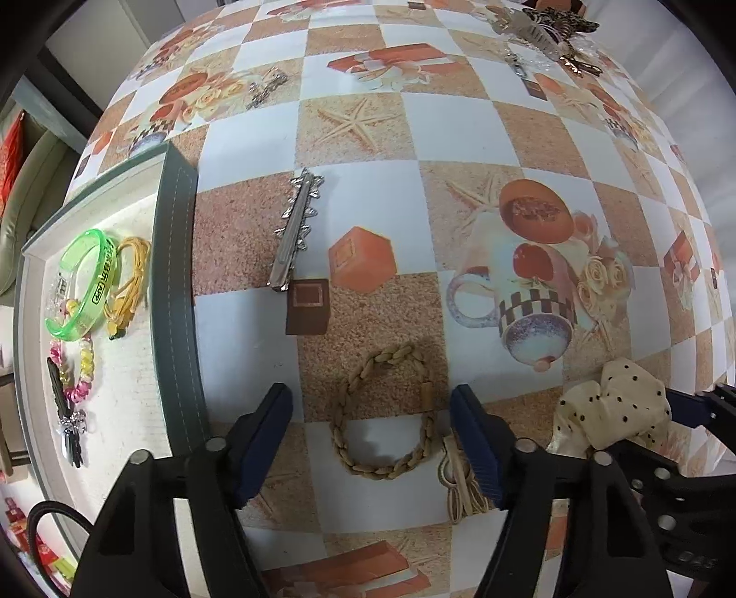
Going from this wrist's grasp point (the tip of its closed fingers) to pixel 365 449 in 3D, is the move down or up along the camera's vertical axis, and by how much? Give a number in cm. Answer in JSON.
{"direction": "down", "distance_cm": 2.6}

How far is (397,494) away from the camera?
115 millimetres

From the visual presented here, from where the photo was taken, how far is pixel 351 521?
4.45 inches

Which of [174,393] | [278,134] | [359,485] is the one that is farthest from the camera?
[278,134]

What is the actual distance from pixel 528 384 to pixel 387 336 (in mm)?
75

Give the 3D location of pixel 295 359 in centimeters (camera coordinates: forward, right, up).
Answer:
(12.3, -3.4, -2.0)

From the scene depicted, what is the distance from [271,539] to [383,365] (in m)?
0.116

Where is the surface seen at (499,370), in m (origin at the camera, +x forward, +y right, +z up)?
(0.123, 0.061, -0.027)

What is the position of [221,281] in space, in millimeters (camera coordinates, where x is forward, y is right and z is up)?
(127, -75, 17)

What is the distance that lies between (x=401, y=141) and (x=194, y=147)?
13.7 cm

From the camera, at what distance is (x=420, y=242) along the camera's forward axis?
131 mm

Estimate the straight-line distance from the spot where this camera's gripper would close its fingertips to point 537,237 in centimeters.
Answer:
12.0

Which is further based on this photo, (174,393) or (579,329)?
(579,329)

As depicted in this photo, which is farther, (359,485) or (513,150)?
(513,150)

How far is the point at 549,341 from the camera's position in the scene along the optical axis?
125mm

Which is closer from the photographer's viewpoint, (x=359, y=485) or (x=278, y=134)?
(x=359, y=485)

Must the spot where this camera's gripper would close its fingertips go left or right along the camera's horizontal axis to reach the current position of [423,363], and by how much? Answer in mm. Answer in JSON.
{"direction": "right", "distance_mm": 24}

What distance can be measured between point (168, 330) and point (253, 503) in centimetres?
9.5

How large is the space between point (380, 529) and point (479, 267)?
0.140m

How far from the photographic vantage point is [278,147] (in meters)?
0.138

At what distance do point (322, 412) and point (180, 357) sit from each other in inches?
2.76

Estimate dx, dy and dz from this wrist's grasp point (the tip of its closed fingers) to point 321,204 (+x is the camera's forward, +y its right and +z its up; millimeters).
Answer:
(2, -25, 90)

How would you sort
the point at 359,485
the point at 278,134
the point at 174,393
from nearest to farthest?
the point at 174,393 → the point at 359,485 → the point at 278,134

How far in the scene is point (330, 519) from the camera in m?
0.113

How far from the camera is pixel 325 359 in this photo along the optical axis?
0.124 m

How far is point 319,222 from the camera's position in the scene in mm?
132

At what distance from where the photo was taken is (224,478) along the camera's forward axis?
0.204 ft
